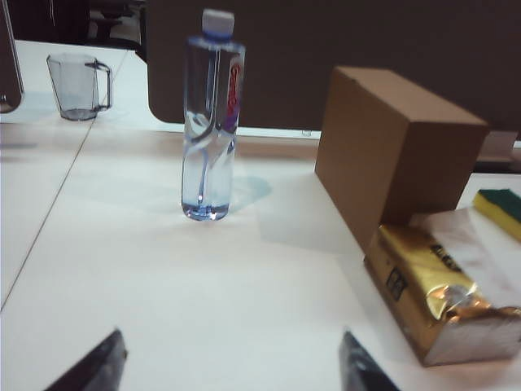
(1) The bottle: nearer than 230 mm to the end effector's fingertips? Answer yes or no.
Solution: No
